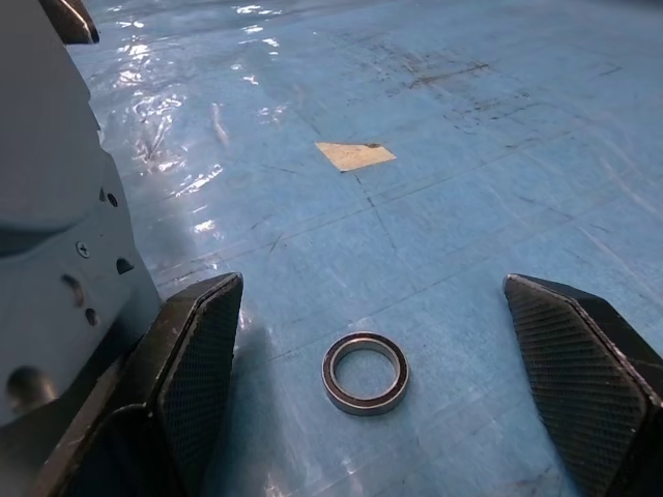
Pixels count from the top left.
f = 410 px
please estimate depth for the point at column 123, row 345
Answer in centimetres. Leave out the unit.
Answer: 7.2
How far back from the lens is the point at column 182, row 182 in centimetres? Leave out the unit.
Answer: 16.5
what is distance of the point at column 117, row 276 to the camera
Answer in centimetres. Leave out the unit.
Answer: 7.7
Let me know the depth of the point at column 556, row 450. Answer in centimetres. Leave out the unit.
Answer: 8.3
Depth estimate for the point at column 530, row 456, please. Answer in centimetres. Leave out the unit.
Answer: 8.3
